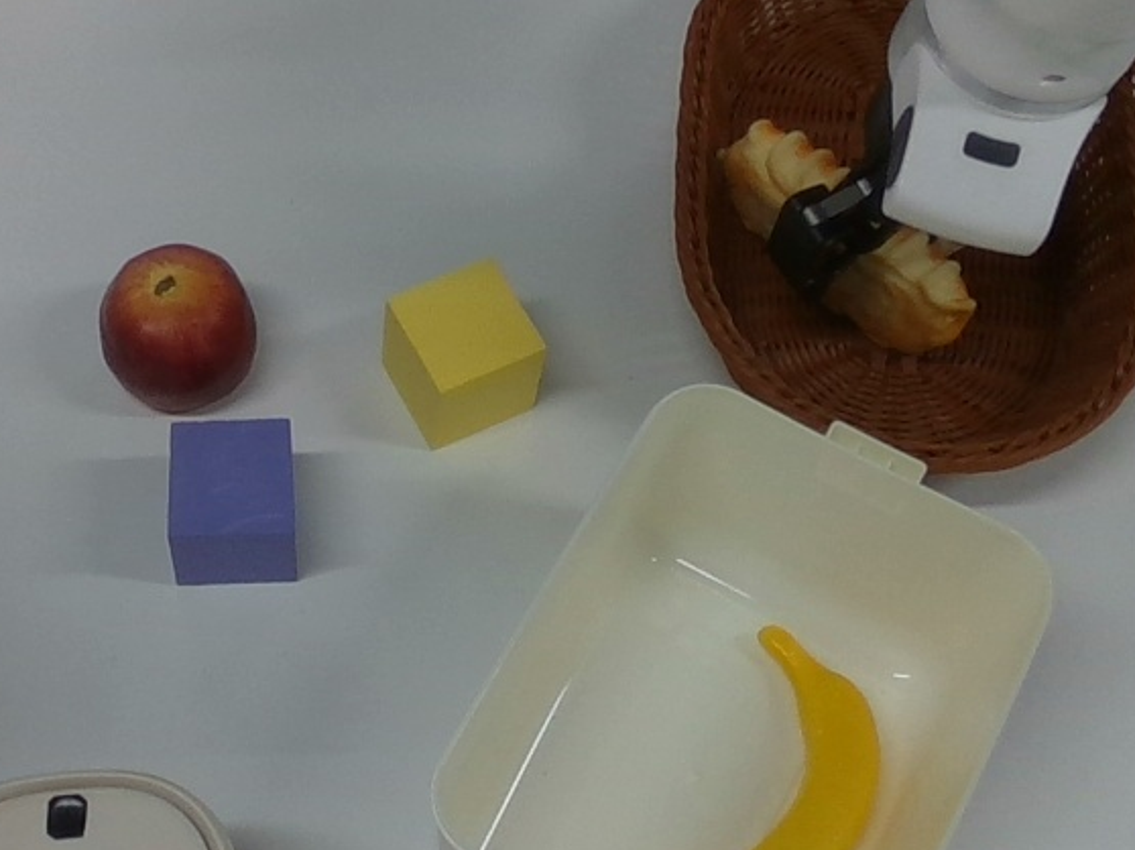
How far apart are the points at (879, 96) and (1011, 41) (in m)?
0.115
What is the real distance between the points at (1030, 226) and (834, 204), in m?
0.123
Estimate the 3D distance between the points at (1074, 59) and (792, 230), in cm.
17.8
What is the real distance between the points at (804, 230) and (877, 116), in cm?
6.1
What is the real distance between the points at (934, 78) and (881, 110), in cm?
7.1
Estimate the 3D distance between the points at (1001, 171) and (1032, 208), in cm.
1.9
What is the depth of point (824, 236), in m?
0.822
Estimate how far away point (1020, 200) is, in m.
0.719
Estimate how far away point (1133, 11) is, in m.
0.652
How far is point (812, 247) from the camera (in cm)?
83.3
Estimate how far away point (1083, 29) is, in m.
0.661
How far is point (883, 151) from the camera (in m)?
0.801
